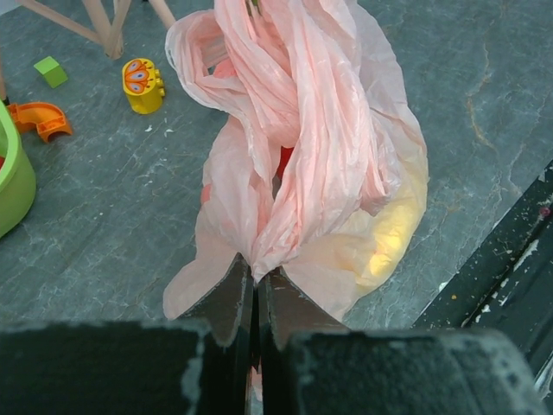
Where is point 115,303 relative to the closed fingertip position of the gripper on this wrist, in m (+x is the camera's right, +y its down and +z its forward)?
(-0.141, 0.070, 0.189)

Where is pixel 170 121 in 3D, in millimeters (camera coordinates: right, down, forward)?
(-127, -103, 444)

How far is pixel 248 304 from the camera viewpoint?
3.59 inches

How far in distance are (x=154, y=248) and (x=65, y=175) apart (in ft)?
0.47

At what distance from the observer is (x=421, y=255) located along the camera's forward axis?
1.190 feet

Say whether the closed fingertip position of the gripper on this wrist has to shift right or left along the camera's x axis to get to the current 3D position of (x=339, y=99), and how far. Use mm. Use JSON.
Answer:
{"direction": "right", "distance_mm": 29}

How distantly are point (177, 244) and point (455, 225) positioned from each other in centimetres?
27.7

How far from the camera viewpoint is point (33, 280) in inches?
13.71

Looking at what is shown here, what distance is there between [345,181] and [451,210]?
0.30 m

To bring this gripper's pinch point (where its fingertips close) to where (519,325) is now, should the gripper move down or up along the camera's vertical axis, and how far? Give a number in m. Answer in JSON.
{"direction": "down", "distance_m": 0.084}

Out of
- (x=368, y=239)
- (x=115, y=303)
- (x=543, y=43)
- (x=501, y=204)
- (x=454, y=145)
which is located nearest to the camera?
(x=368, y=239)

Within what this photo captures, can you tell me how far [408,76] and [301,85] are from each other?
1.329ft

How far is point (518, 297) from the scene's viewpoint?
342mm

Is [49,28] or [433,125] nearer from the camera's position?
[433,125]

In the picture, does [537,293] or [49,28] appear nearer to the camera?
[537,293]

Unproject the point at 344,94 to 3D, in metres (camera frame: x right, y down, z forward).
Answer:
(0.023, -0.039, 0.130)

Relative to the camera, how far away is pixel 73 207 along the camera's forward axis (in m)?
0.39

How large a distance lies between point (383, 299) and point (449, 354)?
32.8 centimetres

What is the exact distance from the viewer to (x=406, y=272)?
0.35 m

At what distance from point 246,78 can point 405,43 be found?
0.45 m

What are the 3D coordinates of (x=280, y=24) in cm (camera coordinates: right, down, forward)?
(0.1, -6.6, 13.6)

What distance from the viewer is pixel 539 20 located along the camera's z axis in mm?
533

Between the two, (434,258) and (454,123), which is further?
(454,123)

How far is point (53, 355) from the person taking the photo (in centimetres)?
3.1

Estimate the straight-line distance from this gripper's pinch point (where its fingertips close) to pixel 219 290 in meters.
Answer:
0.05

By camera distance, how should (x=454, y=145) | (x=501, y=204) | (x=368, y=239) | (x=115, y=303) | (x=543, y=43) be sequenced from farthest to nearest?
(x=543, y=43), (x=454, y=145), (x=501, y=204), (x=115, y=303), (x=368, y=239)

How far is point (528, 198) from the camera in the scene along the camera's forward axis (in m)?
0.40
